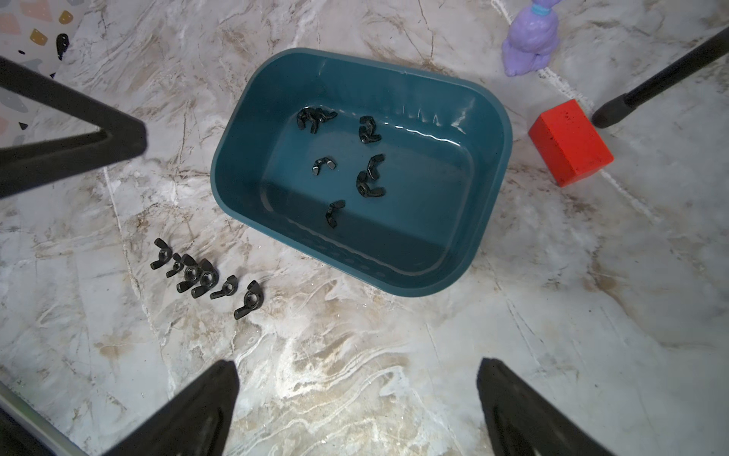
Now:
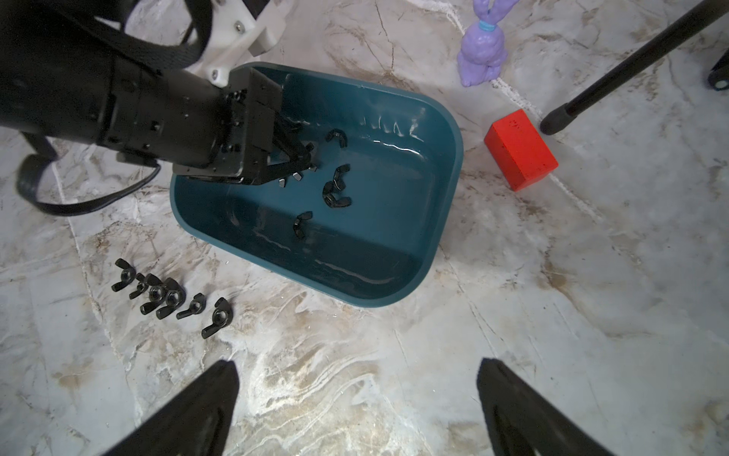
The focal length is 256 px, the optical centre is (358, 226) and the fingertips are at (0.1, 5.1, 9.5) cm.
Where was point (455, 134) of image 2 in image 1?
[504, 125]
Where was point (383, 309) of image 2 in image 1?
[415, 302]
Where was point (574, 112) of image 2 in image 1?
[633, 104]
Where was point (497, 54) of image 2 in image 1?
[548, 41]
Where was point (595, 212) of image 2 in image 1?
[652, 212]
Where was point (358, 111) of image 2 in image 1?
[396, 100]
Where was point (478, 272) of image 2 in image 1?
[517, 270]
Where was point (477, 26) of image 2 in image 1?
[529, 11]
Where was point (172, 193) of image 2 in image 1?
[213, 174]
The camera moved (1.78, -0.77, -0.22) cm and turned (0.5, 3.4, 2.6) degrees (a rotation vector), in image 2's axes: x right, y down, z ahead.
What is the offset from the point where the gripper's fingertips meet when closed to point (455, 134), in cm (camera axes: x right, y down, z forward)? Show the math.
Same point in image 1: (504, 125)
Lens distortion: small
Corrected for the turn = (504, 125) rotated by (-0.5, -3.4, -2.6) degrees = (480, 125)
Parallax in x = 480 − 455 = 25 px
Pixels from centre = 480 − 358 = 122 px
Depth = (focal length × move right − pixels from centre × move ahead) ÷ parallax = (256 × 1.78 − 122 × (-0.22)) ÷ 25 = (455.68 − (-26.84)) ÷ 25 = 482.52 ÷ 25 = 19.3 cm
Right of the camera ≈ 7.3 cm
Down from the camera ≈ -6.5 cm
From the fingertips = (right, down, depth) − fingertips = (7.3, -6.5, 19.3) − (0.1, 5.1, 9.5) = (7.2, -11.6, 9.8) cm
Is that point where the fingertips would close? no
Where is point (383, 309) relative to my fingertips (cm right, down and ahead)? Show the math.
Same point in image 1: (415, 302)
Lens distortion: small
Corrected for the turn = (415, 302) rotated by (-0.5, -3.4, -2.6) degrees = (403, 301)
Parallax in x = 403 − 383 = 20 px
Pixels from centre = 403 − 358 = 45 px
Depth = (focal length × move right − pixels from centre × move ahead) ÷ parallax = (256 × 1.78 − 45 × (-0.22)) ÷ 20 = (455.68 − (-9.9)) ÷ 20 = 465.58 ÷ 20 = 23.3 cm
Right of the camera ≈ 2.2 cm
Down from the camera ≈ 7.1 cm
From the fingertips = (right, down, depth) − fingertips = (2.2, 7.1, 23.3) − (0.1, 5.1, 9.5) = (2.1, 2.0, 13.8) cm
Is that point where the fingertips would close? no
